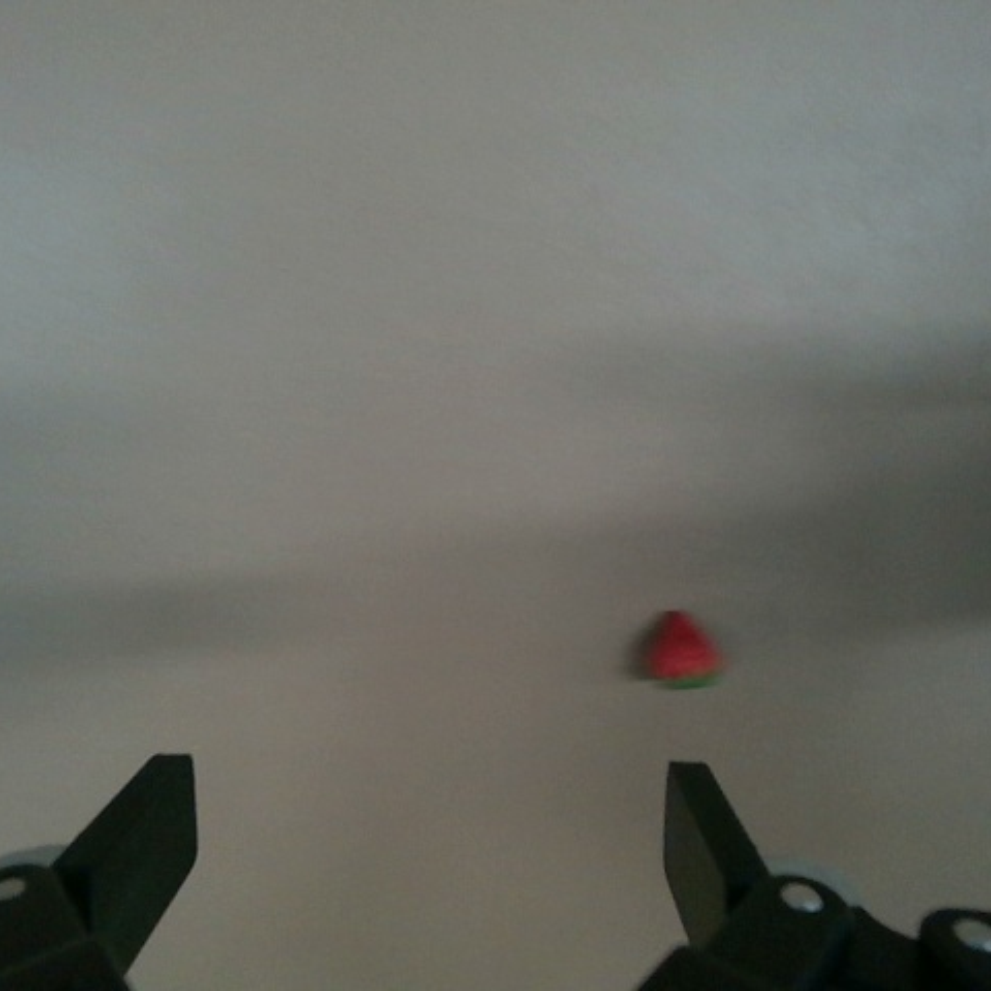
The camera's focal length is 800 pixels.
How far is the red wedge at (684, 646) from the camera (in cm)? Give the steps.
True span ≈ 3.7 cm
Edges: (684, 614), (684, 686)
Span in pixels = 686 − 614 = 72 px
Distance = focal length × true span / span in pixels = 800 × 3.7 / 72 = 41.1 cm
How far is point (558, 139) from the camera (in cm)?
33.4
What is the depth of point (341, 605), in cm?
37.4
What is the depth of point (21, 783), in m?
0.380
